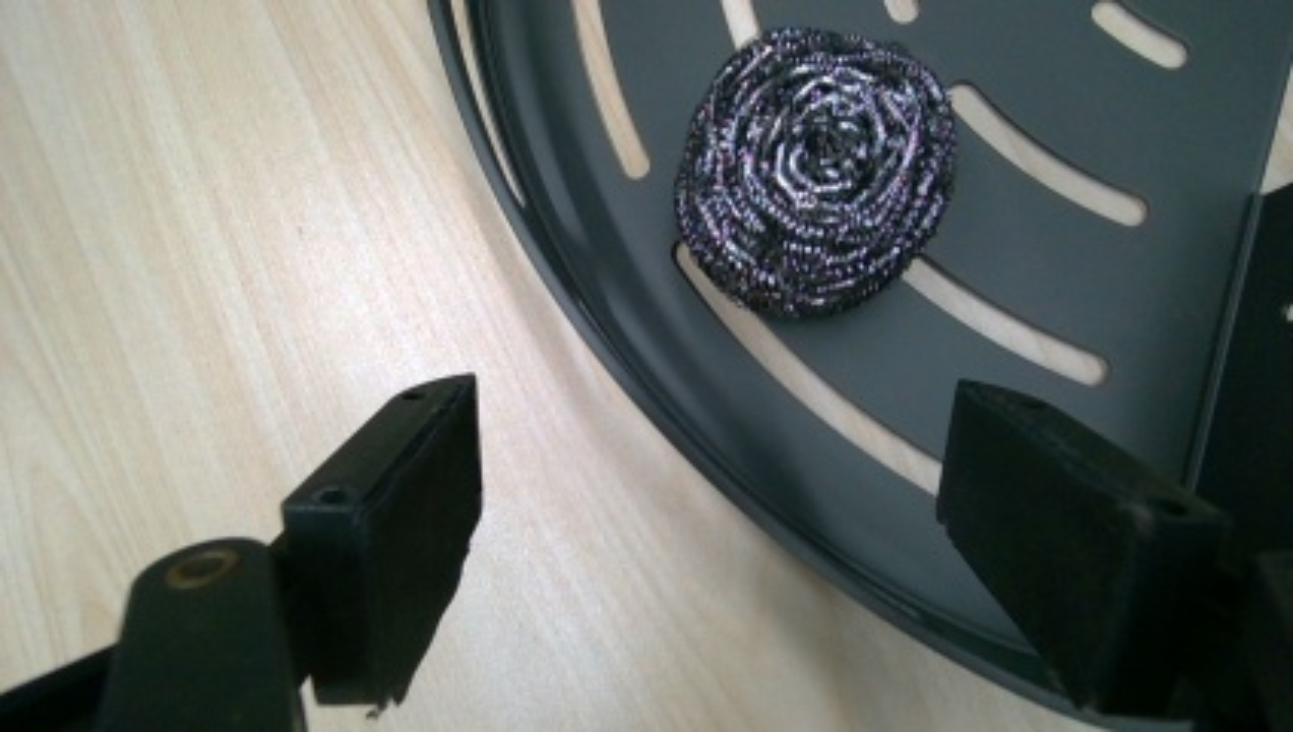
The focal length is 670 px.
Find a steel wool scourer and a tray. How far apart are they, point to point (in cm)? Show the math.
Steel wool scourer: pixel (821, 190), depth ≈ 13.1 cm
Tray: pixel (1050, 248), depth ≈ 16.3 cm
Gap in the image plane ≈ 6.5 cm
Depth gap = 16.3 - 13.1 = 3.2 cm
Straight-line distance = √(gap in the image plane² + depth gap²) = √(6.5² + 3.2²) = 7.2 cm
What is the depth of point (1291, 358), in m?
0.14
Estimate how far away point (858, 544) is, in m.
0.16
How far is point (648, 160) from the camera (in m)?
0.18
